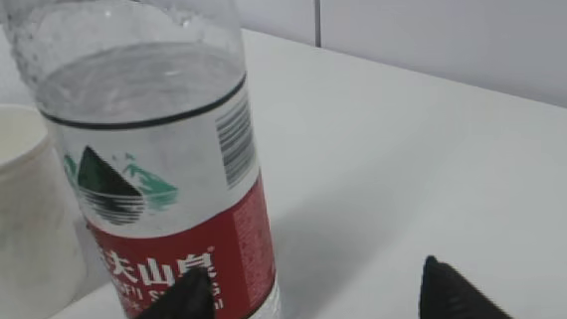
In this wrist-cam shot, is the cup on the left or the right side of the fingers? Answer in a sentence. To center on the cup, the arm must translate left.
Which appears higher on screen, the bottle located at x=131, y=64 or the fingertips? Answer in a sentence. The bottle located at x=131, y=64 is higher in the picture.
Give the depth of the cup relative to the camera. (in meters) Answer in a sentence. The distance between the lens and the cup is 0.217 meters.
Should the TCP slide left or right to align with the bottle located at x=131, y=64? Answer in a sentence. From the hand's current position, the bottle is to the left.
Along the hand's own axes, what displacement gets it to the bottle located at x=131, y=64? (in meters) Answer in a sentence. In the end effector's own frame, reaching the bottle located at x=131, y=64 takes a move of 0.046 meters to the left, 0.052 meters up and 0.028 meters forward.
